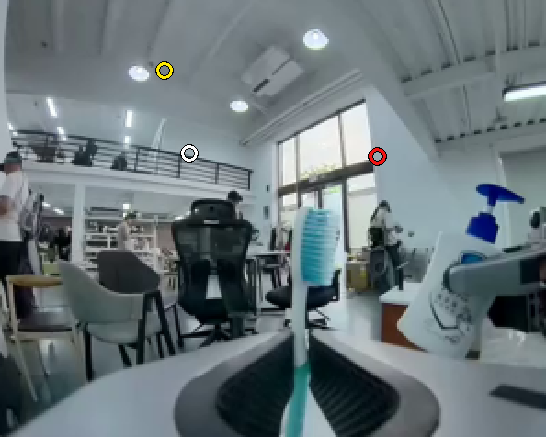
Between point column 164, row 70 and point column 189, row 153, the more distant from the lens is point column 189, row 153.
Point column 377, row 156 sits 3.83 m from the camera.
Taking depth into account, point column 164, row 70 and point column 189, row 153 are 2.48 m apart.
